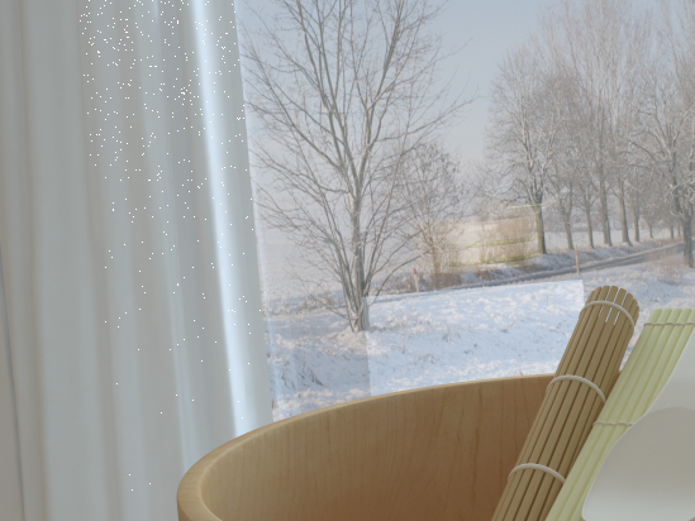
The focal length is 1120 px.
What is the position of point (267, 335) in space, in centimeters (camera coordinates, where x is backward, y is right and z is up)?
(-197, -14, -13)

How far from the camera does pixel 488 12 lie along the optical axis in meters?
1.88

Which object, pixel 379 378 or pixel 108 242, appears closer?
pixel 108 242

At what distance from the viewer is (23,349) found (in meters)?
1.79

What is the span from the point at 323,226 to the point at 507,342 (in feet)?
1.23

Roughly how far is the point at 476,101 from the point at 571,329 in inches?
16.7

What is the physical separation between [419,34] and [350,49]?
123 mm

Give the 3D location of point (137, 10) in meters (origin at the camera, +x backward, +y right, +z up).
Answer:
(-1.75, -0.33, 0.39)

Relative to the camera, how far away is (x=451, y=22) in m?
1.89

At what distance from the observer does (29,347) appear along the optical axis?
179 cm

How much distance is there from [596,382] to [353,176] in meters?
1.28

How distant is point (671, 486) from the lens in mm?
576

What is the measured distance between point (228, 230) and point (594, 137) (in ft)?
2.09

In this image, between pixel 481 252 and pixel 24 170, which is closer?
pixel 24 170

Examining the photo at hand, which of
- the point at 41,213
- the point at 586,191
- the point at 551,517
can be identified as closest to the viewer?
the point at 551,517

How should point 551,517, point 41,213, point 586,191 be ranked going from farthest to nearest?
point 586,191 > point 41,213 > point 551,517

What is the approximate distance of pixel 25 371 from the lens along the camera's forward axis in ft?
5.88

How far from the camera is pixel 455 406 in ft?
2.41

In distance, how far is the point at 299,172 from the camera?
1.94 meters

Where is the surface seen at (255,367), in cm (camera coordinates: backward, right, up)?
(-184, -15, -17)

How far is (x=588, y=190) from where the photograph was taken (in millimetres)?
1892

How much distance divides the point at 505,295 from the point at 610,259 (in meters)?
0.19
